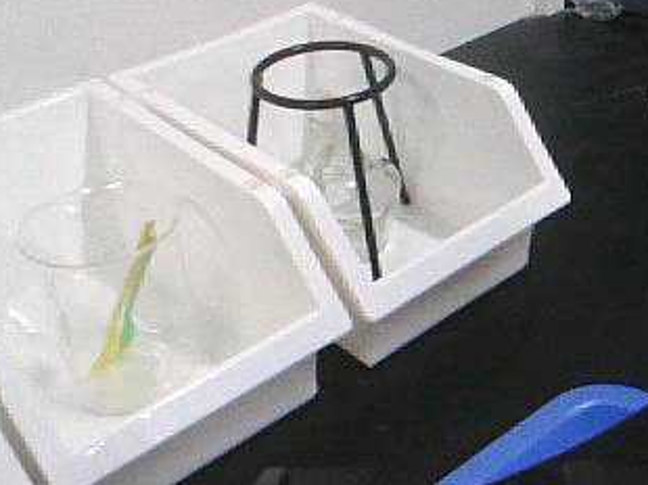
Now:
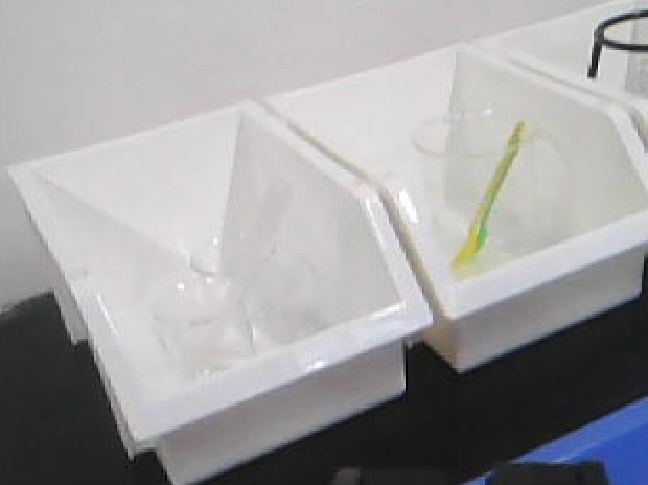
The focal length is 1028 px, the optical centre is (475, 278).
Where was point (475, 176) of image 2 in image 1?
[101, 283]
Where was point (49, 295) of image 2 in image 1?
out of view
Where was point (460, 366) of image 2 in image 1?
out of view
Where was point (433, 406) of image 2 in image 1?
out of view
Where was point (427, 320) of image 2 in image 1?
out of view
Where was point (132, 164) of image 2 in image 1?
out of view
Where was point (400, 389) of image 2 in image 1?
out of view
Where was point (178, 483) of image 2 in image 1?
out of view
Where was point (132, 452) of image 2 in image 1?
out of view
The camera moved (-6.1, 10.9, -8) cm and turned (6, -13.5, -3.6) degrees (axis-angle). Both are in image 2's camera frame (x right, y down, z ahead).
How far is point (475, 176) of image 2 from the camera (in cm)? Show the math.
In image 1: (101, 283)
Lens distortion: small
Without the rotation = (101, 283) rotated by (-6, 13.5, 3.6) degrees = (354, 373)
Parallax in y = 373 - 176 = 197 px
Pixels from centre = 373 - 278 = 95 px
Depth = (focal length · move down - pixels from centre · move ahead) / parallax = (1028 · 10.9 - 95 · (-8)) / 197 = (11205.2 - (-760)) / 197 = 11965.2 / 197 = 60.7 cm
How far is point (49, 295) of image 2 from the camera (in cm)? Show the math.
In image 1: out of view, so can't triangulate
Estimated depth ≈ 71.1 cm
